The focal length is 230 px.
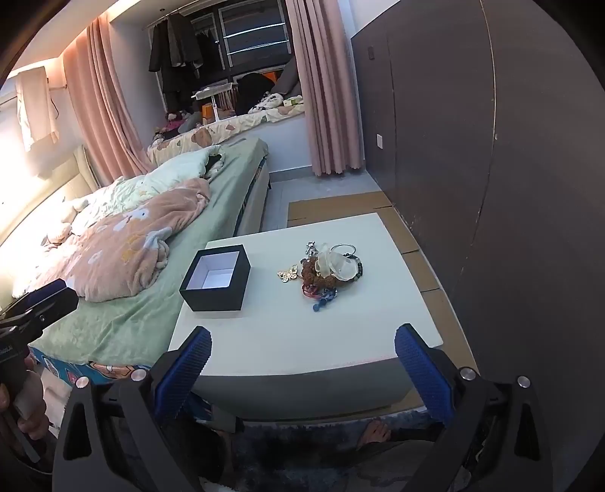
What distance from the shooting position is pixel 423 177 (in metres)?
0.896

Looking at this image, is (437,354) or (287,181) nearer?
(437,354)

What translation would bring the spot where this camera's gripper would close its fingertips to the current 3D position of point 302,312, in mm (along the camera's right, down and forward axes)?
(-1, 50, 247)

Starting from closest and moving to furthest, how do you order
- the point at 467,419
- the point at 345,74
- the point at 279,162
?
the point at 467,419 < the point at 345,74 < the point at 279,162

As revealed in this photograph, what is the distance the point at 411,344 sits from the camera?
0.291 ft

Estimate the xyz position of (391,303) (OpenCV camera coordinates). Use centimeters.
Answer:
(14.3, 7.1, 35.0)

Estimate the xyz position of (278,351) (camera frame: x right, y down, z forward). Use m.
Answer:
(-0.035, 0.135, 0.325)

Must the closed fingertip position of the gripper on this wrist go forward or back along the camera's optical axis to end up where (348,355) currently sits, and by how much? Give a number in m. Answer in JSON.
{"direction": "forward", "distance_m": 0.171}

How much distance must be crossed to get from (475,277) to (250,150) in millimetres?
1392

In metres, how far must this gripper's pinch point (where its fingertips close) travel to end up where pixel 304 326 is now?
0.233

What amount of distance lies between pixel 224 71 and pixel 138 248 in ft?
8.708

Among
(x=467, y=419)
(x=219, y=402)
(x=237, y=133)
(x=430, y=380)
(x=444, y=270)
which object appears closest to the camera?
(x=467, y=419)

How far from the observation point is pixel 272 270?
46.7 cm

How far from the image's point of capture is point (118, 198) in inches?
40.59

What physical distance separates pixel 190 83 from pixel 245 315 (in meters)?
2.709

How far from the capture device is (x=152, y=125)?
1851 mm

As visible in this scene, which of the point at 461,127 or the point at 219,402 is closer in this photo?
the point at 219,402

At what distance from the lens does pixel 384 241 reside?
1.533 ft

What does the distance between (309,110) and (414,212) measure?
42.43 inches

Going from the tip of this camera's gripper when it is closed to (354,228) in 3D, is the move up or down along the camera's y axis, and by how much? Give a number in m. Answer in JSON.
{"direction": "up", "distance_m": 0.107}

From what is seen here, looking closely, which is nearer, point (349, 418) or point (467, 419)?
point (467, 419)

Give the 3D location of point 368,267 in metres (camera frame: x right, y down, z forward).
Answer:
(0.123, 0.015, 0.422)

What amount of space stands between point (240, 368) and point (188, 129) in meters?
2.520

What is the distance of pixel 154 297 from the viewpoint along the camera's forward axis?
0.457m

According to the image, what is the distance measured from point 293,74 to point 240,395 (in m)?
2.231

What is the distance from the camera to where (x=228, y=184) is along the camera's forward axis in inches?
36.59

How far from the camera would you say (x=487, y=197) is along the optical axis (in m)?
0.498
